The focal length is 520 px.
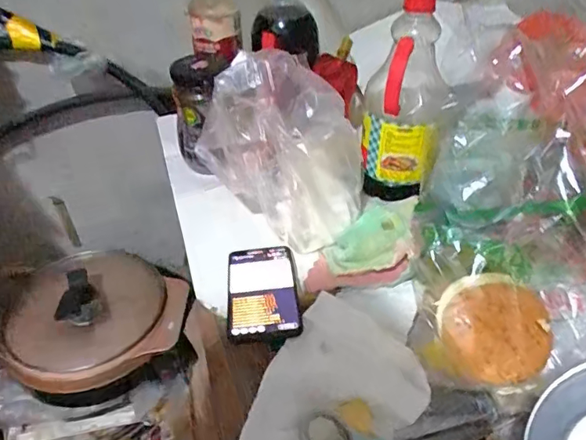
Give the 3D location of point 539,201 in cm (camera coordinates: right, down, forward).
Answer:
(20.3, -1.5, 42.6)

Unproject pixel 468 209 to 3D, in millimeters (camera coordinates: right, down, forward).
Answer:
(152, -9, 447)

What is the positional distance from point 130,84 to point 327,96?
1.736ft

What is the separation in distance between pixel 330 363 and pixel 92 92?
71.8 cm

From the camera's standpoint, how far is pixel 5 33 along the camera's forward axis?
0.872m

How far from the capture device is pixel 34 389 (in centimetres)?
90.6

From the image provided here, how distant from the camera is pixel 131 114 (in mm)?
978

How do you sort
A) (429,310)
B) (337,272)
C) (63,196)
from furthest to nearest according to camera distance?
(63,196) > (337,272) > (429,310)

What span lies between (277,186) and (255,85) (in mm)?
124

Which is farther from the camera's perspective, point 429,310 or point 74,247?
point 74,247

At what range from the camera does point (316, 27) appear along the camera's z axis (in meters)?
0.701

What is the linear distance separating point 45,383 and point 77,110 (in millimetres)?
502

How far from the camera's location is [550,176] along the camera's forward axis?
425mm

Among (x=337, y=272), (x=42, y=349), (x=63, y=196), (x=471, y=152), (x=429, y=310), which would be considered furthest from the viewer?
(x=63, y=196)

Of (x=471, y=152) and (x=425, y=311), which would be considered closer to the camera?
(x=471, y=152)

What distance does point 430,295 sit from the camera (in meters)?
0.491

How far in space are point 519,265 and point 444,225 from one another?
70mm

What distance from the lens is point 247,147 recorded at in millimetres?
556

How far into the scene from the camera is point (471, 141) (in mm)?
432

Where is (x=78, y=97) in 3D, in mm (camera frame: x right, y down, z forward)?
(-397, -227, 955)

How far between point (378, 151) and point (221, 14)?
0.313 meters

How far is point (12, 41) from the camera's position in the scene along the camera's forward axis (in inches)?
34.56

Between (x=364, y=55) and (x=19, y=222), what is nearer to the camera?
(x=364, y=55)
